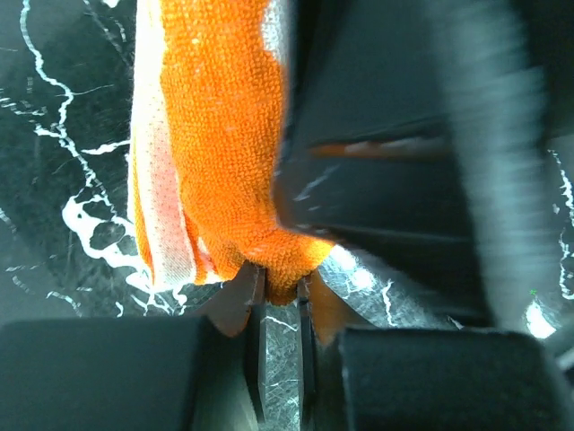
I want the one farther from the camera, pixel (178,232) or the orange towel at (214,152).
Pixel (178,232)
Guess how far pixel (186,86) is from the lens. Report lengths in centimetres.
10.2 centimetres
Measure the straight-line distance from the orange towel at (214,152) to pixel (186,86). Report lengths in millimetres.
20 millimetres
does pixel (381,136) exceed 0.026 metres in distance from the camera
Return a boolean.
True
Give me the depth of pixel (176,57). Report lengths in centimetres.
9.9 centimetres
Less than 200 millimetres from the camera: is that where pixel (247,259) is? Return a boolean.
True
